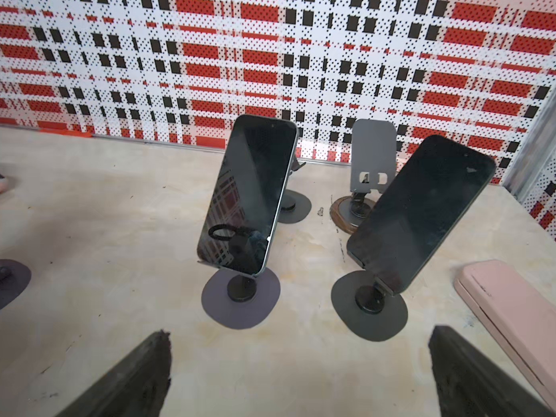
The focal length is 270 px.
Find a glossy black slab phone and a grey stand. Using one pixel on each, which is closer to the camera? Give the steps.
Glossy black slab phone: at (446, 172), depth ≈ 25.7 cm
Grey stand: at (374, 312), depth ≈ 29.3 cm
Depths: 25.7 < 29.3
Answer: glossy black slab phone
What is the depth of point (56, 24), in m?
0.50
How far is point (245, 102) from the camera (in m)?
0.57
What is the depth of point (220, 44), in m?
0.51
